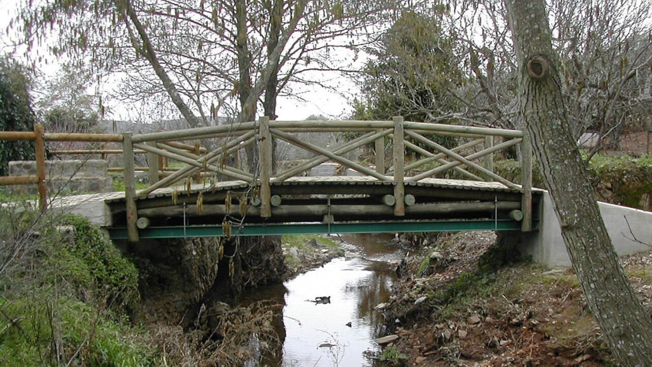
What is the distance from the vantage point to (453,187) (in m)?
7.80

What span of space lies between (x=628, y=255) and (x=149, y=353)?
254 inches

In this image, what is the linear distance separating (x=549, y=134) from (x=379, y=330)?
596cm

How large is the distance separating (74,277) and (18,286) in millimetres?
1134

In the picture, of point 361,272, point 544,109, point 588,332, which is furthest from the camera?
point 361,272

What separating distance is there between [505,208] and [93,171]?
6.59 meters

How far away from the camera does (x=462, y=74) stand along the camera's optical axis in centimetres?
1227

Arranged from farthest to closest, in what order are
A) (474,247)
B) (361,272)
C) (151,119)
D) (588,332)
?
(151,119) > (361,272) > (474,247) > (588,332)

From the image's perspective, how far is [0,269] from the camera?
4355 mm

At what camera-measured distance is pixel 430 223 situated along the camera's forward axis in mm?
8078

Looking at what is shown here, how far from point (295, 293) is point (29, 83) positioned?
768cm

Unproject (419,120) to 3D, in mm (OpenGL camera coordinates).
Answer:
(2950, 1983, -17500)

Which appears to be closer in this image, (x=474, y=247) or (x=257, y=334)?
(x=257, y=334)

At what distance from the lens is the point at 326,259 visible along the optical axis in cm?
1631

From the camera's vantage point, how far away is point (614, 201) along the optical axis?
31.9 ft

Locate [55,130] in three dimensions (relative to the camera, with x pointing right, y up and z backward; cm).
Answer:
(-699, 138, -1432)

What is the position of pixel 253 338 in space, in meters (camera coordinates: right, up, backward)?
(-1.14, -2.45, -8.75)

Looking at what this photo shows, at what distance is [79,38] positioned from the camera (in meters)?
8.93

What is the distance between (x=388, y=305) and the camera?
10516mm

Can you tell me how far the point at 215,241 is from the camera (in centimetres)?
1063

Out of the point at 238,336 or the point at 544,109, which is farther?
the point at 238,336

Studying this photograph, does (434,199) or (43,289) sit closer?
(43,289)

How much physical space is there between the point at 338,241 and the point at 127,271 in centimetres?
1291
